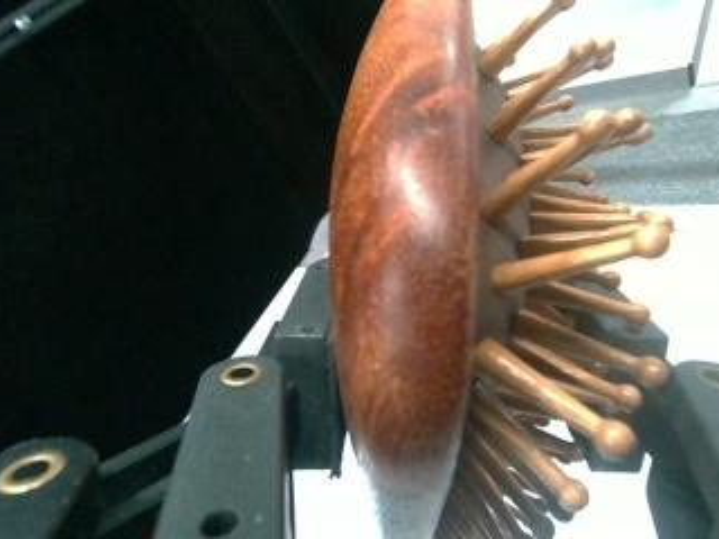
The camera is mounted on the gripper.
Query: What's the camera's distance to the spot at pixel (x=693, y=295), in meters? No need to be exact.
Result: Roughly 0.34 meters from the viewpoint.
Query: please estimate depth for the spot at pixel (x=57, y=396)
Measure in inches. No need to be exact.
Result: The depth is 43 inches.
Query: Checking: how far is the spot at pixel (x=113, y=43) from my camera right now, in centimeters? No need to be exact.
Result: Maybe 100 centimeters.
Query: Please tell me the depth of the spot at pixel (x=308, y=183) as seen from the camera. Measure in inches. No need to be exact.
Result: I'd estimate 56 inches.
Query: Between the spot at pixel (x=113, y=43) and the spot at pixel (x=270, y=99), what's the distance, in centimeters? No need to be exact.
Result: Just about 37 centimeters.
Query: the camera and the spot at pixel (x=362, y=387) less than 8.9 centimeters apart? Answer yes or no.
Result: yes
